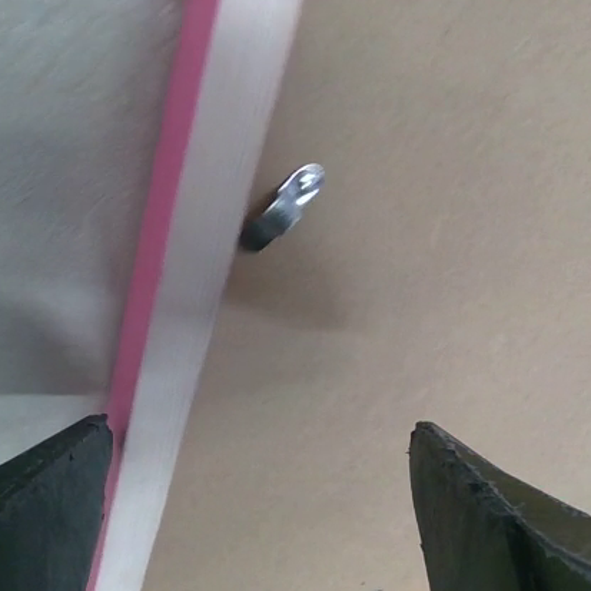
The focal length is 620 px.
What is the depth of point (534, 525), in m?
0.084
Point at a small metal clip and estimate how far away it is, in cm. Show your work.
Location: (278, 218)
Endpoints: (247, 250), (321, 167)
Span in the image = √((321 − 247)² + (250 − 167)²) = 111 px
True span ≈ 2.6 cm
Depth = focal length × true span ÷ span in the image = 620 × 2.6 ÷ 111 = 14.5 cm
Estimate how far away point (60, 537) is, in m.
0.113
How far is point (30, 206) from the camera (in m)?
0.123
